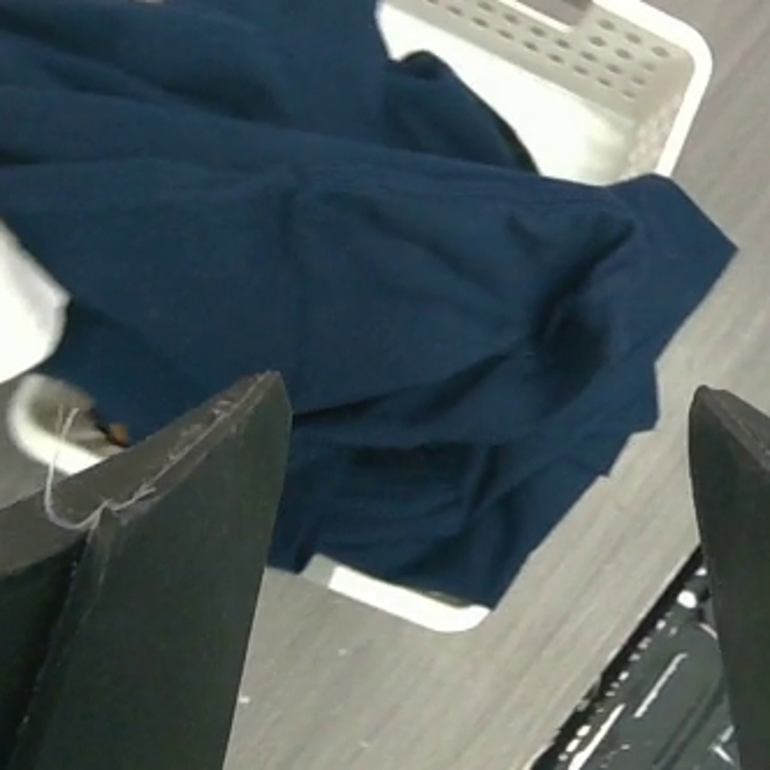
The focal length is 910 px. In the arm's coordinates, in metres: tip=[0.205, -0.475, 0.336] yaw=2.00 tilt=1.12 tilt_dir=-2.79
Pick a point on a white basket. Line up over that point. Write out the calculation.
White basket: at (599, 77)
Where the gripper would land: (406, 463)
Error right in the image: about 0.101 m
Error up in the image: about 0.208 m
Image right, in the arm's axes = (cos(yaw), sin(yaw)) = (cos(2.00), sin(2.00)) = (-0.416, 0.909)
Image up, in the arm's axes = (-sin(yaw), cos(yaw)) = (-0.909, -0.416)
Move = error right * image right + error up * image up = 0.101 * (-0.416, 0.909) + 0.208 * (-0.909, -0.416) = (-0.231, 0.005) m
Target = tip + move = (0.205, -0.475) + (-0.231, 0.005) = (-0.026, -0.470) m
Length of the move = sqrt((-0.231)^2 + 0.005^2) = 0.231 m
Lined up before the move (within 0.02 m)? 0.231 >= 0.02, so no
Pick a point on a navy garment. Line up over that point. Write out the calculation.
Navy garment: at (249, 193)
Where the gripper would land: (406, 463)
Error right in the image: about -0.055 m
Error up in the image: about 0.075 m
Image right, in the arm's axes = (cos(yaw), sin(yaw)) = (cos(2.00), sin(2.00)) = (-0.416, 0.909)
Image up, in the arm's axes = (-sin(yaw), cos(yaw)) = (-0.909, -0.416)
Move = error right * image right + error up * image up = -0.055 * (-0.416, 0.909) + 0.075 * (-0.909, -0.416) = (-0.045, -0.081) m
Target = tip + move = (0.205, -0.475) + (-0.045, -0.081) = (0.160, -0.556) m
Length of the move = sqrt((-0.045)^2 + (-0.081)^2) = 0.093 m
Lined up before the move (within 0.02 m)? 0.093 >= 0.02, so no
